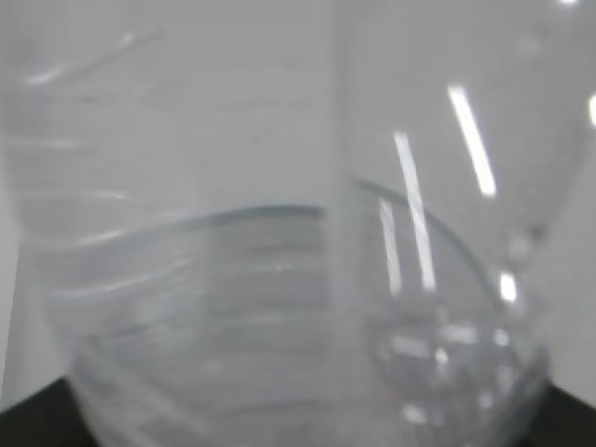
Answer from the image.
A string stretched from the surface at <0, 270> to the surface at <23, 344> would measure 7.0 cm.
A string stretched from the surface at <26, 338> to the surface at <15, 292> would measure 4.4 cm.
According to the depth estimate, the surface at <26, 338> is 43.8 cm from the camera.
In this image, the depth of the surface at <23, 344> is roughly 43.6 cm.
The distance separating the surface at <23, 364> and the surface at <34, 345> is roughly 1.8 cm.
